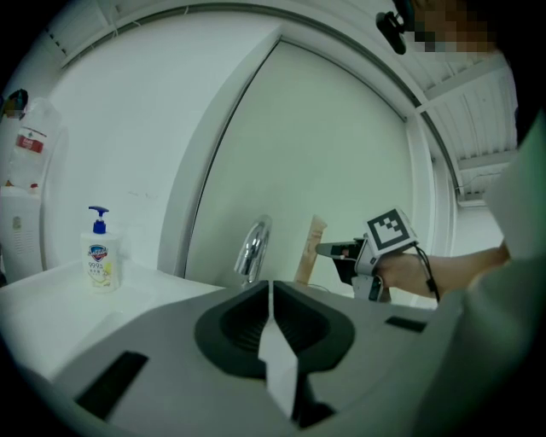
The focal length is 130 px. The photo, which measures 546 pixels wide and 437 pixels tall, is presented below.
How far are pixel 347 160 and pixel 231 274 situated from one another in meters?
0.78

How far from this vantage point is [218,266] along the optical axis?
44.8 cm

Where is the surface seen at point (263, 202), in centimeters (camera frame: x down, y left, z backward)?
(-6.0, 3.8, -49.5)

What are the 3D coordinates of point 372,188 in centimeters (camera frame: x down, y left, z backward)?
(-18.0, -59.7, -65.1)

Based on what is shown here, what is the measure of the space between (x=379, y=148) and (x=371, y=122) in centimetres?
23.3

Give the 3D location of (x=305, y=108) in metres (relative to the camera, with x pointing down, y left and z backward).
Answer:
(-0.584, -0.175, -0.553)

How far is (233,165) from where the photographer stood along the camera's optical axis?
469 mm

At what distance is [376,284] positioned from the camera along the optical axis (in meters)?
0.16

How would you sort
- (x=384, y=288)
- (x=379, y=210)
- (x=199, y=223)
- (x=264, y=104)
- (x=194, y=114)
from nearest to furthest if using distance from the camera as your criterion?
1. (x=384, y=288)
2. (x=194, y=114)
3. (x=199, y=223)
4. (x=264, y=104)
5. (x=379, y=210)

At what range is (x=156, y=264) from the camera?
0.27m

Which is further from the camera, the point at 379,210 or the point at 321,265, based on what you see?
the point at 379,210

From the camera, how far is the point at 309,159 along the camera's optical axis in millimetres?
547

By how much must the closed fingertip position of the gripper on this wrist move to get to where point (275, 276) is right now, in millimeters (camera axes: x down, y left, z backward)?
(186, -1, -392)

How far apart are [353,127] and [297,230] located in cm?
75.1

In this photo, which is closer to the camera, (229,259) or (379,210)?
(229,259)

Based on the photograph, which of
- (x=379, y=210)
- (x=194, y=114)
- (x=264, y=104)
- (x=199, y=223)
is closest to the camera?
(x=194, y=114)

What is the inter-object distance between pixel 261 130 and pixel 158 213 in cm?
50.2

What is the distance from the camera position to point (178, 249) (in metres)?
0.39

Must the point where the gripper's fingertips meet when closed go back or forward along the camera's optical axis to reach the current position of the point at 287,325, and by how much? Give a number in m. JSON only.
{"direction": "back", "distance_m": 0.028}

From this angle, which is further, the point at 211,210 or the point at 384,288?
the point at 211,210

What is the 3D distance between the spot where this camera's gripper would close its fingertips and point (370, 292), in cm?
17.5

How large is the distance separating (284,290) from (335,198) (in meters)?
0.59

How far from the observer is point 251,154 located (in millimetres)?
486

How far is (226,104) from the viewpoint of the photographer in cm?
39.9

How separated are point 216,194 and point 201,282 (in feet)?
1.12

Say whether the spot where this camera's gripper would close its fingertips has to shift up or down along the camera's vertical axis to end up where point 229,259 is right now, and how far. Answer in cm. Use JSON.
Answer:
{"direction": "down", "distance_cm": 10.5}

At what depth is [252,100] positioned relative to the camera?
1.595 ft
